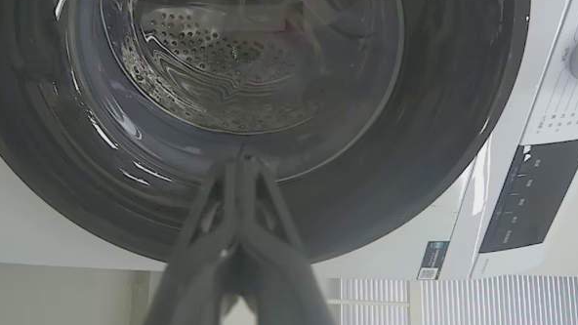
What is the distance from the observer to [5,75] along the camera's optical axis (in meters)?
0.42

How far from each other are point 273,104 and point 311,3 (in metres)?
0.12

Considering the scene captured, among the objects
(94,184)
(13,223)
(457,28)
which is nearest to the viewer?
(457,28)

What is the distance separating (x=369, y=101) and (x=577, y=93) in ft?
0.69

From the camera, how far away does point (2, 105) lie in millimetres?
430

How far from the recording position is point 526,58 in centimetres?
46.6

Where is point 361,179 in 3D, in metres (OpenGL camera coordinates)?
(0.073, -0.017, -0.503)

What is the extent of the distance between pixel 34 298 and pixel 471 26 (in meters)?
1.04

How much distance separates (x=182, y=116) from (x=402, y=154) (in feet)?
0.79

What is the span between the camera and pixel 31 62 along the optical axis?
0.42 meters

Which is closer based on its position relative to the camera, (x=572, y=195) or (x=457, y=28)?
(x=457, y=28)

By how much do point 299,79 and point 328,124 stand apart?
56 millimetres

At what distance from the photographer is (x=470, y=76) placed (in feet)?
1.43

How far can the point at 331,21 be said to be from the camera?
45.6 centimetres

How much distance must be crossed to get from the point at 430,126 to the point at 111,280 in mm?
1347

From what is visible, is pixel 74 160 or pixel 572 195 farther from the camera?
pixel 572 195

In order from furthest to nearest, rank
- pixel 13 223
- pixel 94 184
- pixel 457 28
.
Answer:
pixel 13 223
pixel 94 184
pixel 457 28

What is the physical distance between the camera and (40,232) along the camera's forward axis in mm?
572

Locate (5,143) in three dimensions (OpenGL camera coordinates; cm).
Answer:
(-28.2, 1.8, -44.9)

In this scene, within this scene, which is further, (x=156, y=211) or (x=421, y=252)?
(x=421, y=252)

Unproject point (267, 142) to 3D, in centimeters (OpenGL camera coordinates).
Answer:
(-2.6, 2.3, -53.5)

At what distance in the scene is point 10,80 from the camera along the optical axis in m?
0.42

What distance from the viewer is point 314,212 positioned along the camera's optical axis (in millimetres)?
521
